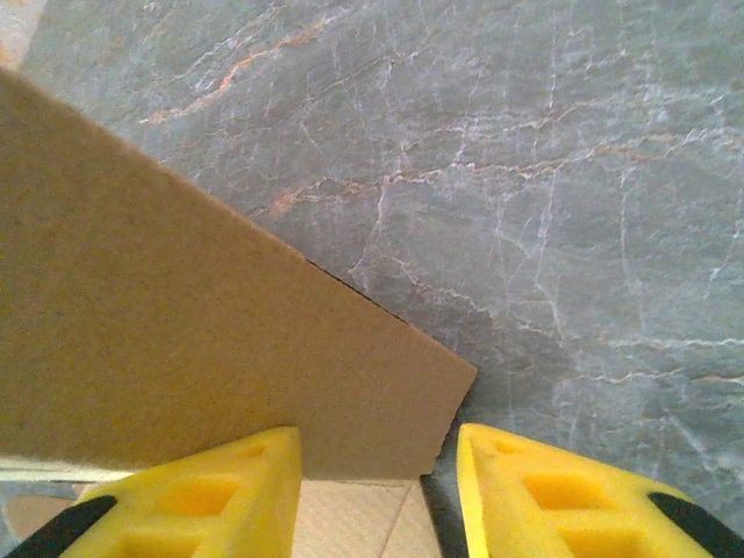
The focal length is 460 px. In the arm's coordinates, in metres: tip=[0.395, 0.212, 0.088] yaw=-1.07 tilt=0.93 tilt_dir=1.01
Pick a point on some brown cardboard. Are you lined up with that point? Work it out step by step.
Brown cardboard: at (169, 331)
Going straight down, the gripper lands at: (492, 439)
Offset right in the image ≈ -0.010 m
Offset up in the image ≈ 0.017 m
Image right, in the arm's axes = (cos(yaw), sin(yaw)) = (cos(-1.07), sin(-1.07)) = (0.480, -0.877)
Image up, in the arm's axes = (-sin(yaw), cos(yaw)) = (0.877, 0.480)
Move = offset right × image right + offset up × image up = -0.010 × (0.480, -0.877) + 0.017 × (0.877, 0.480) = (0.010, 0.017) m
Goal = tip + move = (0.395, 0.212) + (0.010, 0.017) = (0.405, 0.229) m
Distance to move = √(0.010² + 0.017²) = 0.01972 m
Lined up (within 0.02 m)? 0.01972 < 0.02, so yes
